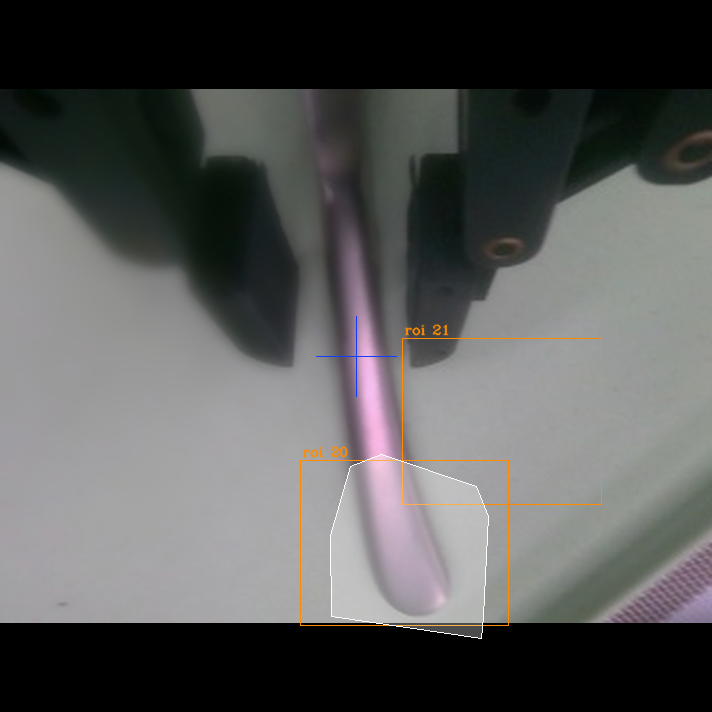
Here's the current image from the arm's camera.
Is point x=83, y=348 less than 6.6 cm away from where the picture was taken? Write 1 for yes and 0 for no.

0

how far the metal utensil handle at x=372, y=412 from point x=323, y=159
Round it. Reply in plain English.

Going straight from the metal utensil handle at x=372, y=412 to point x=323, y=159 covers 6 cm.

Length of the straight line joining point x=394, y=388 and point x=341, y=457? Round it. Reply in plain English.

The distance of point x=394, y=388 from point x=341, y=457 is about 2 cm.

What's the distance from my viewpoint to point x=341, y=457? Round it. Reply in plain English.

From the lens, point x=341, y=457 is about 12 cm away.

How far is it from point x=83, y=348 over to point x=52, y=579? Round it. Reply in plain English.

In the real scene, point x=83, y=348 and point x=52, y=579 are separated by 7 cm, point to point.

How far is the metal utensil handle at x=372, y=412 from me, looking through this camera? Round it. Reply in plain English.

The distance between the camera and the metal utensil handle at x=372, y=412 comes out to 12 cm.

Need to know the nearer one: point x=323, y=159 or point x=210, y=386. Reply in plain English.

Between point x=323, y=159 and point x=210, y=386, the one more in the foreground is point x=323, y=159.

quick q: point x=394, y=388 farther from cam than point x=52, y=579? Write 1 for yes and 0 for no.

0

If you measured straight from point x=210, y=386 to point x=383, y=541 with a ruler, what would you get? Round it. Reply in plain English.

As the crow flies, point x=210, y=386 to point x=383, y=541 is 6 cm.

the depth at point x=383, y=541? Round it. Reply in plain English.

The camera is separated from point x=383, y=541 by 12 cm.

